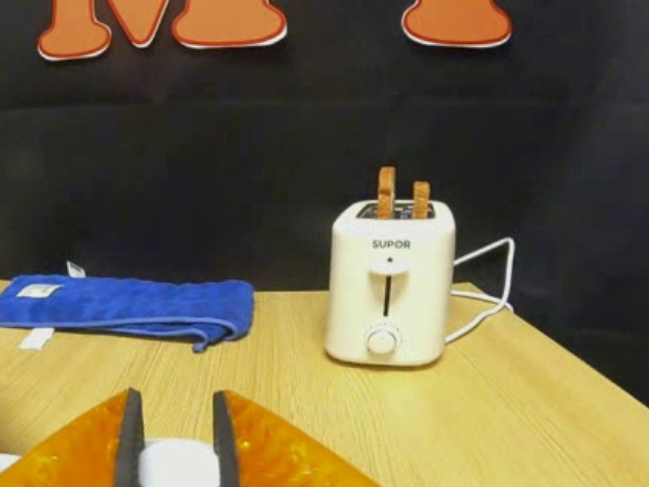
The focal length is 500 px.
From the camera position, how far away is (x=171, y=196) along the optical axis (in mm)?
610

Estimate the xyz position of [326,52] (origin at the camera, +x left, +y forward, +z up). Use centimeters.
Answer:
(-1.3, 54.4, 25.5)

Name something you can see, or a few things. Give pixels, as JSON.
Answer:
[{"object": "white lid", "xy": [180, 470]}]

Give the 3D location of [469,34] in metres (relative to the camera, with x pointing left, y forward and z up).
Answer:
(-0.193, 0.522, 0.268)

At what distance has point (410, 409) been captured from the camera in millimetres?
379

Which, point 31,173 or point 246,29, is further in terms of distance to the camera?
point 31,173

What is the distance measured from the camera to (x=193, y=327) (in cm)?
51.2

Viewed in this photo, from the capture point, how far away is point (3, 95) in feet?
1.837

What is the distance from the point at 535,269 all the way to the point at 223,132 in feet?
1.515

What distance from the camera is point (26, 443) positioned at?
287mm

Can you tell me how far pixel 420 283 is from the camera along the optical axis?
0.420m

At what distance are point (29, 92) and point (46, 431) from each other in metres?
0.530

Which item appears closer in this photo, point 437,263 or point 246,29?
point 437,263

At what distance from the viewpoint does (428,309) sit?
0.427 metres

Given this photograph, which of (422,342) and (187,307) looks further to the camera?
(187,307)

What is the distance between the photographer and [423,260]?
41.4 cm

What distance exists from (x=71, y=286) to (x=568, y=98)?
701 mm

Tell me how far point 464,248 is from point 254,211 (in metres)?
0.283
